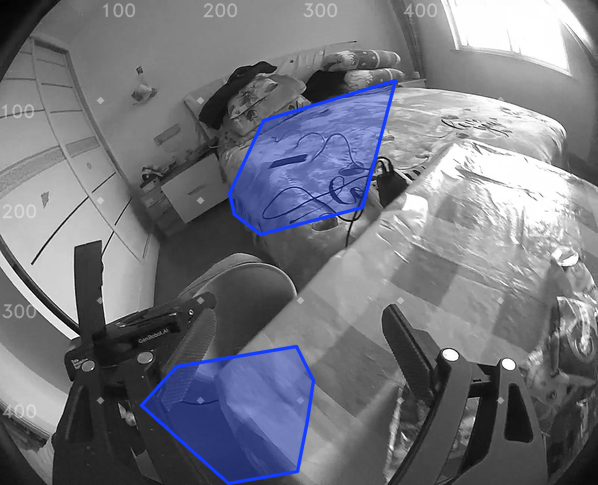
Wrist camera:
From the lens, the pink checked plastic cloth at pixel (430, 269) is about 20.1 centimeters away.
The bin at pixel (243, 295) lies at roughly 43.1 centimeters from the camera.
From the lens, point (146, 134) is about 152.1 centimeters away.
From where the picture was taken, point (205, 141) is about 168.2 centimeters away.
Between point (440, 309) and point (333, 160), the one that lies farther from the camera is point (333, 160).
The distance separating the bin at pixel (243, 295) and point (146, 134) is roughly 199.4 centimeters.
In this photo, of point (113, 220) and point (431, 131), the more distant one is point (113, 220).
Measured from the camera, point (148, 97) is 131.4 centimeters away.
